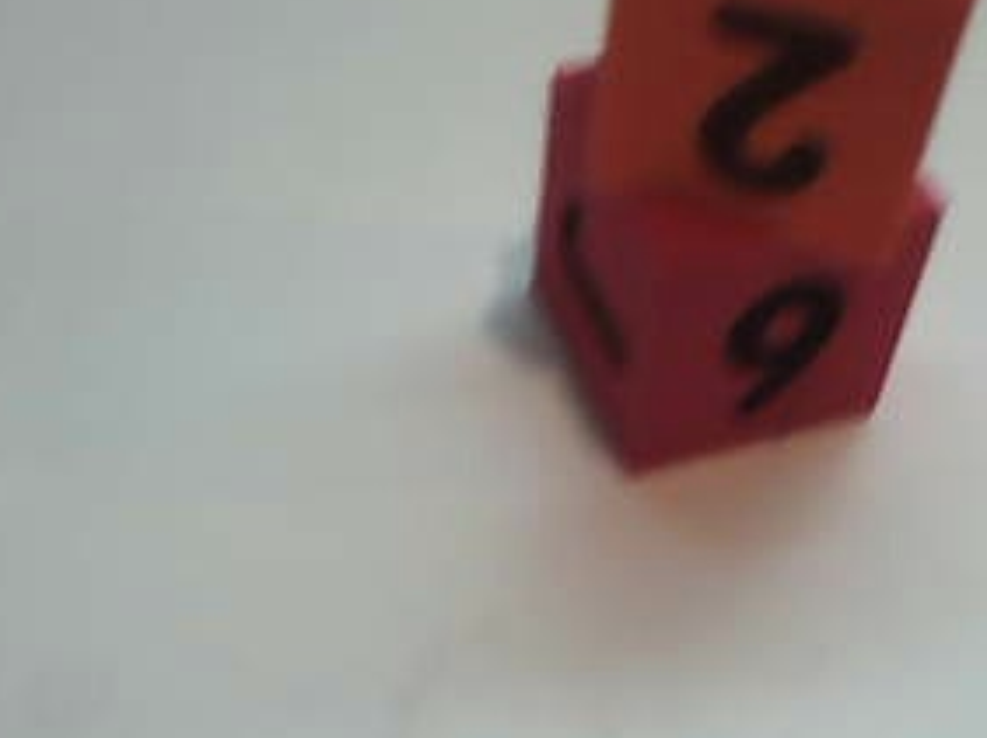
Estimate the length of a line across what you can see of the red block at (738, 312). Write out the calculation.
Real span ≈ 6.8 cm
Edges: (540, 241), (886, 365)
Span in the image = √((886 - 540)² + (365 - 241)²) = 368 px
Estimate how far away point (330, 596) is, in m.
0.257
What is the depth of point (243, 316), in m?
0.293
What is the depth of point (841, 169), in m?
0.238
